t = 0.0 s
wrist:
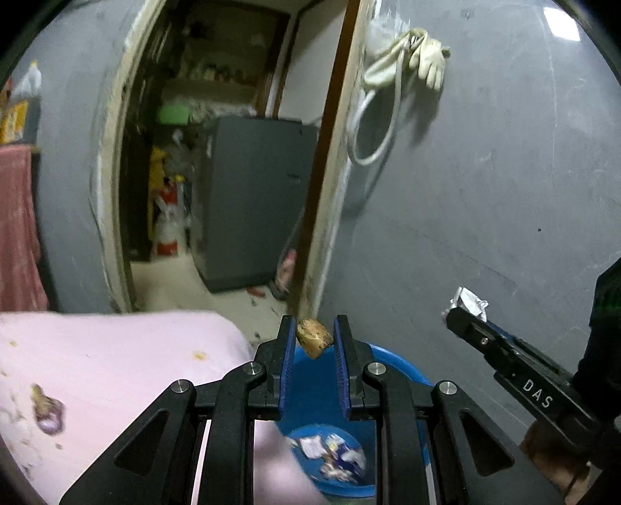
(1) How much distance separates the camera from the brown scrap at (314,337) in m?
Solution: 0.114
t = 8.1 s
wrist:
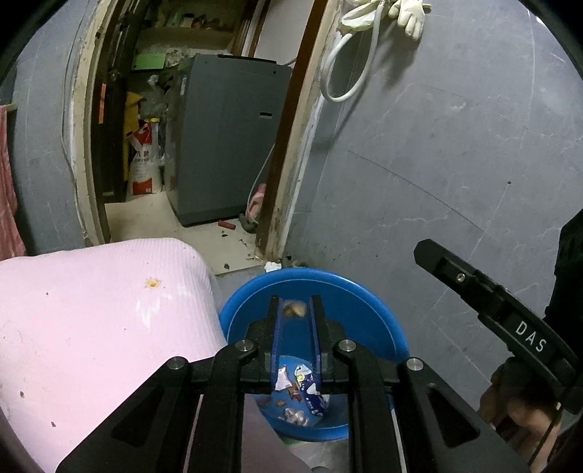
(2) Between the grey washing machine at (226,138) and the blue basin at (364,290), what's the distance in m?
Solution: 0.889
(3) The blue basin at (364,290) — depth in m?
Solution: 0.358
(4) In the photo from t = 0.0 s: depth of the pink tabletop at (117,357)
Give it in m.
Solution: 0.164
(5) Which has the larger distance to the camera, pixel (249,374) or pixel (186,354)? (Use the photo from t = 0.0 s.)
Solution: pixel (186,354)
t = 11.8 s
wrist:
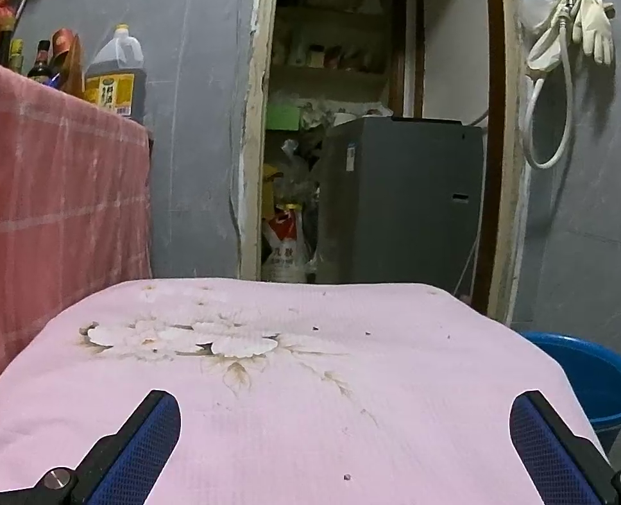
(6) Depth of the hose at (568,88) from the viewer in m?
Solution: 0.786
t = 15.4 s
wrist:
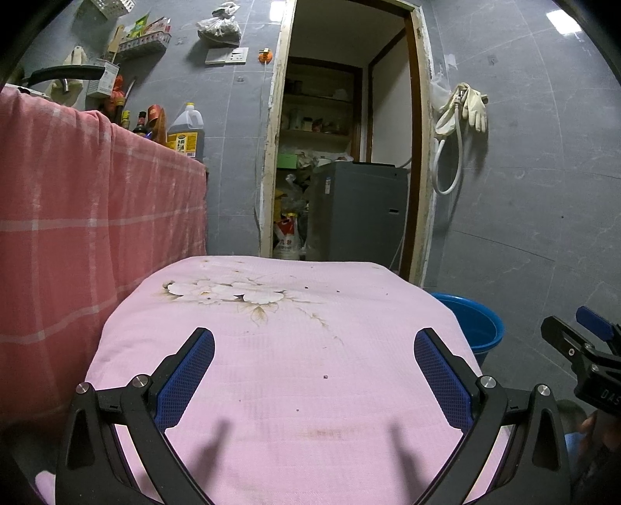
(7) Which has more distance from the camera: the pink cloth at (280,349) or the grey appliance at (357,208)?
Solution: grey appliance
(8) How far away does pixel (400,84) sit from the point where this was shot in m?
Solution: 1.291
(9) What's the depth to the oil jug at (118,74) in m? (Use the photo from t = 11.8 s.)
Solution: 0.694
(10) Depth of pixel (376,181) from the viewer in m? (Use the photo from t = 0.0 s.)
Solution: 0.778
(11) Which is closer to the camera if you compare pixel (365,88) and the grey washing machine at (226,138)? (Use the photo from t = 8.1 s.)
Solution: pixel (365,88)
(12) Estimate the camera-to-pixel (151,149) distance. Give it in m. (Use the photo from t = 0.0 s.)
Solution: 1.015
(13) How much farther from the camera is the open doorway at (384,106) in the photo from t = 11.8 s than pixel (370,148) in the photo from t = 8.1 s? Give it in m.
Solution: 1.494
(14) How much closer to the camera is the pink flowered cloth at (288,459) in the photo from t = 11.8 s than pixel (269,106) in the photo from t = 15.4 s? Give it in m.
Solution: 0.587
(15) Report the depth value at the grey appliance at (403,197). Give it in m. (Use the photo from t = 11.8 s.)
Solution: 1.313
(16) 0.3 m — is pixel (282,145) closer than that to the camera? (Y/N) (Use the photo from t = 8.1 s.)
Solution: N
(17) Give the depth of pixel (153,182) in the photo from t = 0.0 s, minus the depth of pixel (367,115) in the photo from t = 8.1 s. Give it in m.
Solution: 0.563
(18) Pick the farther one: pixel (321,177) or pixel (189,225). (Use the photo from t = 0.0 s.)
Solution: pixel (189,225)
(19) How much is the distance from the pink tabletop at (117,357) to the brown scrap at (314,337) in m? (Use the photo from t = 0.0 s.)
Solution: 0.212
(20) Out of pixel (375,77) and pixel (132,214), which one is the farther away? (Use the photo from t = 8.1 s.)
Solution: pixel (132,214)
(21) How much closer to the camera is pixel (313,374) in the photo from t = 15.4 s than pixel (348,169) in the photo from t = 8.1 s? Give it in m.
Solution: 0.557
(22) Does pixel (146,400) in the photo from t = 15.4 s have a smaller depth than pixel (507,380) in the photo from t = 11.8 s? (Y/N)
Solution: Y
